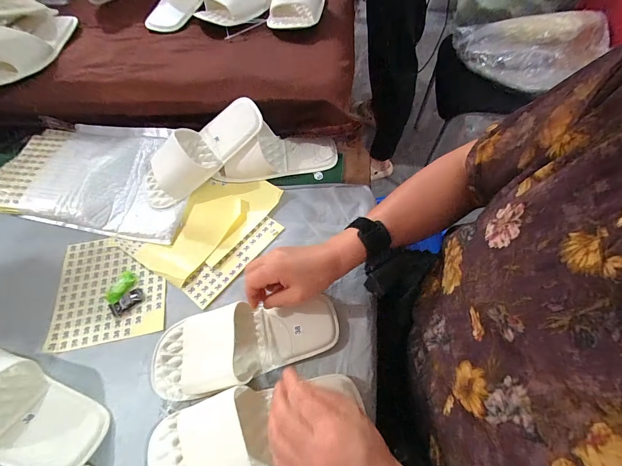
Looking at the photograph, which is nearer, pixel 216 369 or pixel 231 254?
pixel 216 369

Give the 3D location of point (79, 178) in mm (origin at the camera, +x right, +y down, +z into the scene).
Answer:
(-397, -93, 536)

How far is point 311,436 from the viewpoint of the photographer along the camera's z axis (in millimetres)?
277

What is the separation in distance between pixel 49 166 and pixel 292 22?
51.3 cm

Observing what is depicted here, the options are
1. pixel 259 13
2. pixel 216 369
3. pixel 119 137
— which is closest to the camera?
pixel 216 369

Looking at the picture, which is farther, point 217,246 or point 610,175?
point 217,246

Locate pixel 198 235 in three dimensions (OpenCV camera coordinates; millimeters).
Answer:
(-179, 4, 499)

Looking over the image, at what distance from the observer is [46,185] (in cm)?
53.0

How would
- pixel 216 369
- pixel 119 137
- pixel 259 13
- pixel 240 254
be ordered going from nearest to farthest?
pixel 216 369
pixel 240 254
pixel 119 137
pixel 259 13

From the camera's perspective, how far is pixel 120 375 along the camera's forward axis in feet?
1.319

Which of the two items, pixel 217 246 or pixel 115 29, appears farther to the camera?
pixel 115 29

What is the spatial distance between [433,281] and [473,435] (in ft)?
0.642

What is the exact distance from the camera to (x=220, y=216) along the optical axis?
516 mm

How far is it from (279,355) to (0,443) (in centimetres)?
30.4

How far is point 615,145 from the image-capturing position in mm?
200

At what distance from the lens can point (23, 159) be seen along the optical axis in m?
0.561

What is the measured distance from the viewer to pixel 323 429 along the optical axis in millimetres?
278

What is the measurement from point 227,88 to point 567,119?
0.474 metres

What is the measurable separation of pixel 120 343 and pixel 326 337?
0.908 feet

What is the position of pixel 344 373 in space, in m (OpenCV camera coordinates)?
(0.042, 0.173, 0.386)

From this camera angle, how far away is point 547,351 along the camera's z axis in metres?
0.200

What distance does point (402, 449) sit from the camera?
0.490m

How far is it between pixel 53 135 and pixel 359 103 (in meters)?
1.344
